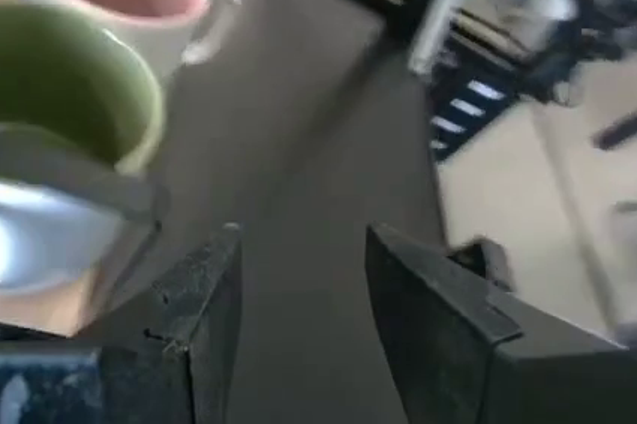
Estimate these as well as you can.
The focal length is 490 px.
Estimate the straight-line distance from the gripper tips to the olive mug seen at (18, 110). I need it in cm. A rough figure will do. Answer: 17 cm
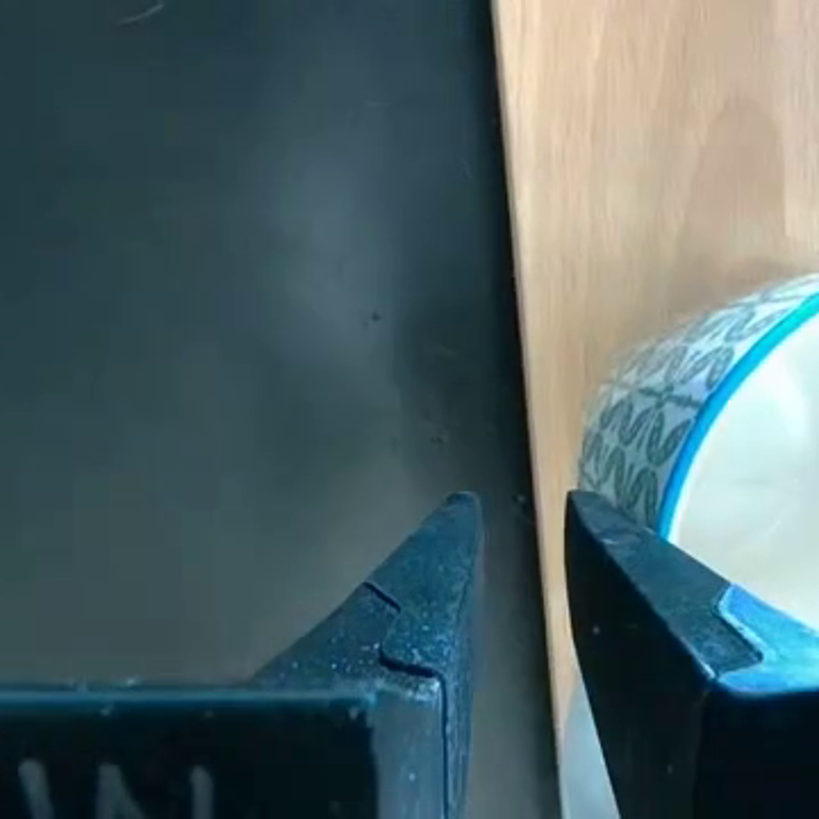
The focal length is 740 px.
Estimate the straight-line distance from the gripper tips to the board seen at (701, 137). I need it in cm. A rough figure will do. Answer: 13 cm
